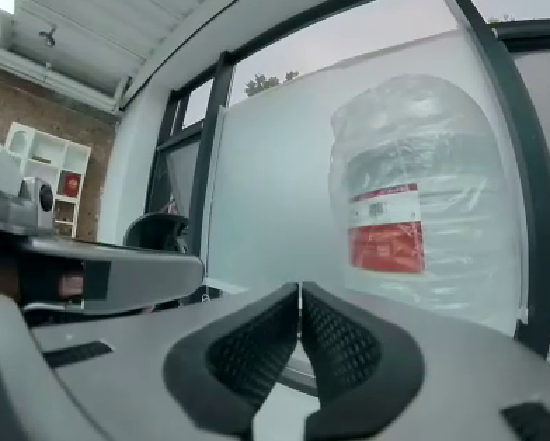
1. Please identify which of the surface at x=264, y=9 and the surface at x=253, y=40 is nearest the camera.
The surface at x=264, y=9
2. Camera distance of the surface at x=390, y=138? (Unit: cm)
22.5 cm
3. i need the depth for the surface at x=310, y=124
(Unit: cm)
99.8 cm
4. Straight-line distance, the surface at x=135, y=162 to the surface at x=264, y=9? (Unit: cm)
165.6 cm
